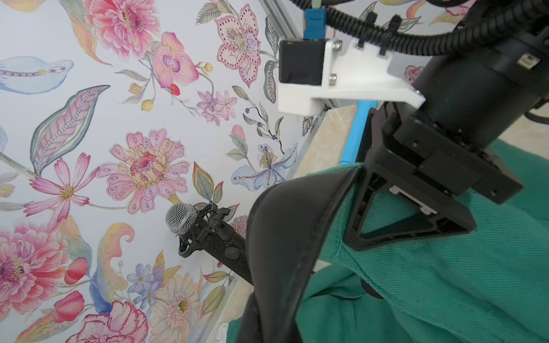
(1) i need the depth for point <77, 139>
Answer in meters. Number only.
Solution: 0.387
(2) Say which is nearer to the lens: point <193, 69> or point <231, 233>.
Solution: point <231, 233>
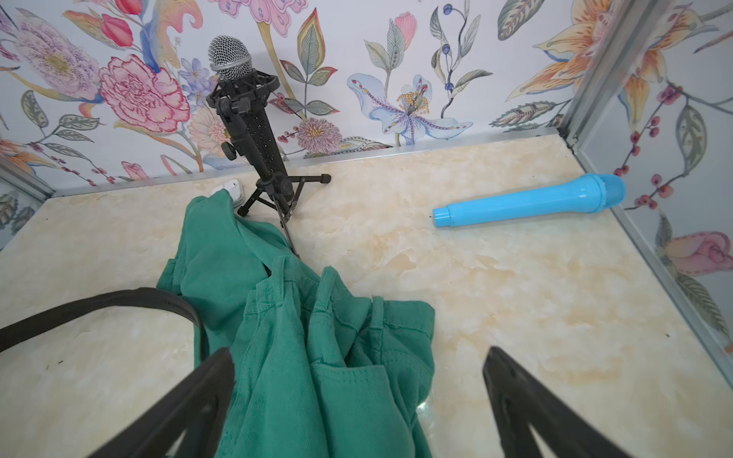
(3) i need the depth for point <491, 139>
Answer in meters. Number only.
Solution: 0.476
(4) Say which is nearer to the lens: point <531, 67> or point <78, 118>.
Solution: point <531, 67>
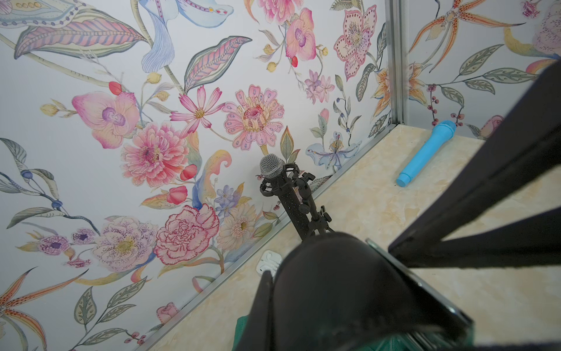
(5) i need the depth for point <263, 335>
Answer in meters. Number only.
Solution: 0.060
(6) Say which is nearer to the lens: point <376, 45> or point <133, 102>.
Solution: point <133, 102>
